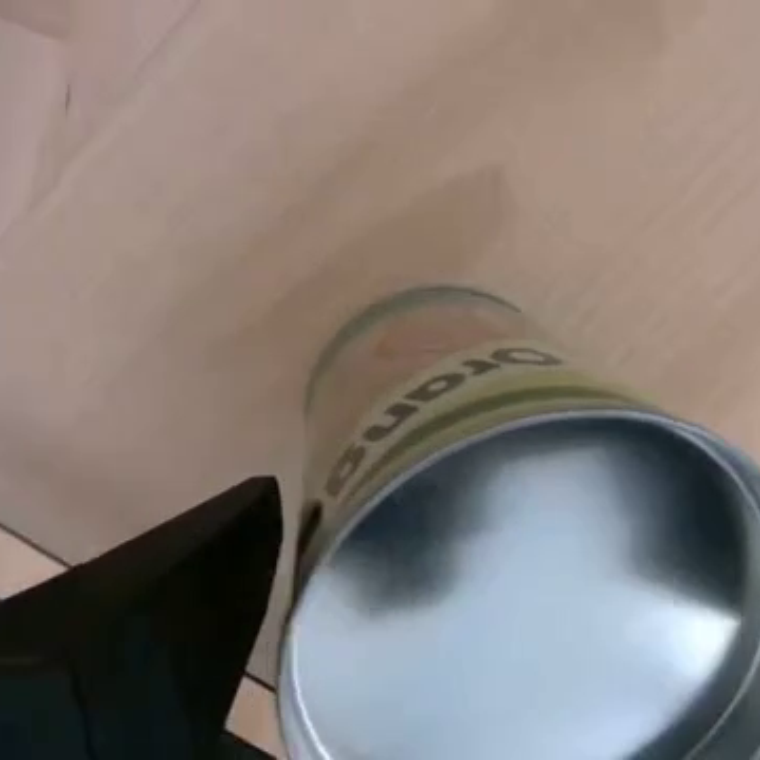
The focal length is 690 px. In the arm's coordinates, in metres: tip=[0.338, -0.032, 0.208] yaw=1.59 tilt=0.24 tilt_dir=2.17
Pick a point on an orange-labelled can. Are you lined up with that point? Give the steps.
Orange-labelled can: at (537, 571)
Where the gripper would land: (532, 500)
Error right in the picture ≈ -0.003 m
Error up in the picture ≈ -0.005 m
Picture right, in the arm's axes = (cos(yaw), sin(yaw)) = (cos(1.59), sin(1.59)) = (-0.019, 1.000)
Picture up, in the arm's axes = (-sin(yaw), cos(yaw)) = (-1.000, -0.019)
Move = error right × picture right + error up × picture up = -0.003 × (-0.019, 1.000) + (-0.005) × (-1.000, -0.019) = (0.005, -0.003) m
Goal = tip + move = (0.338, -0.032) + (0.005, -0.003) = (0.343, -0.035) m
Distance to move = √(0.005² + (-0.003)²) = 0.006 m
Lined up (within 0.02 m)? 0.006 < 0.02, so yes
